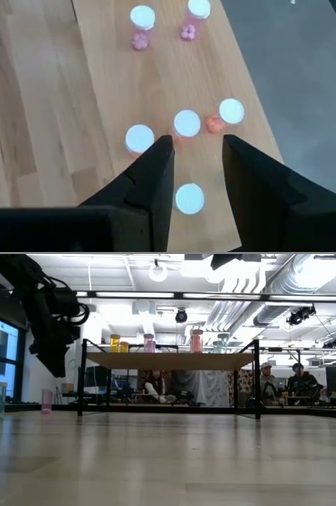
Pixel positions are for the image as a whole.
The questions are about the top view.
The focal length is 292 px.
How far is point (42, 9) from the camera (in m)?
0.52
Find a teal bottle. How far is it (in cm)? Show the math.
Position in the image: (190, 198)
Edges: (190, 183), (190, 214)
Size in pixels = 214 − 183 = 31 px
True size ≈ 2.7 cm
Distance from the camera = focal length × true size ÷ size in pixels = 292 × 2.7 ÷ 31 = 25.4 cm
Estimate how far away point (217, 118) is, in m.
0.34
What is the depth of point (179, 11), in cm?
39.2
